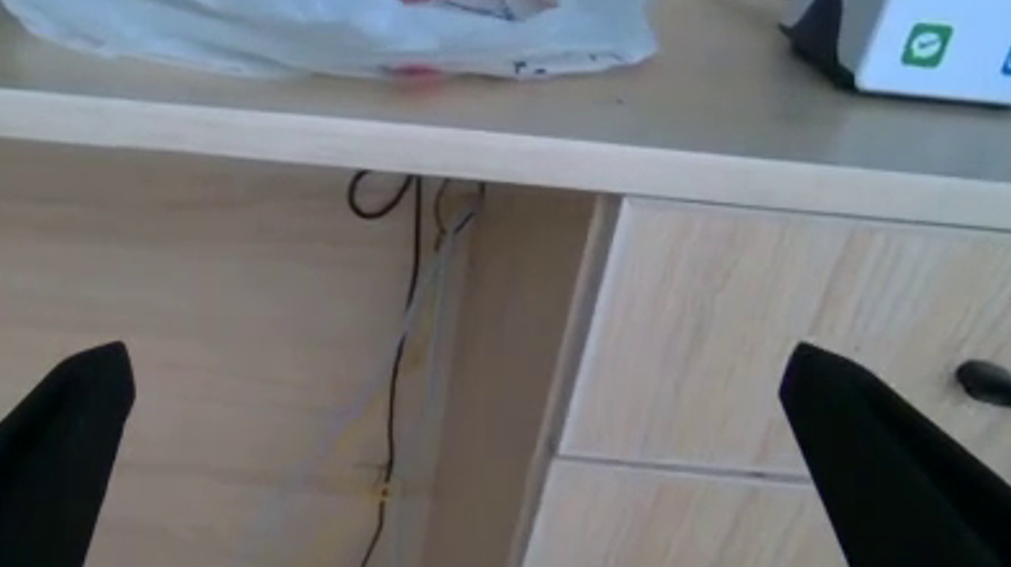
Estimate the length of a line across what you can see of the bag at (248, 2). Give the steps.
Real span: about 26.3 cm
Endpoints: (3, 2), (645, 2)
Span in the image = 645 - 3 = 642 px
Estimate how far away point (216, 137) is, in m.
0.322
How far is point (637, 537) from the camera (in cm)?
41.8
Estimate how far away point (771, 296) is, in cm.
34.8
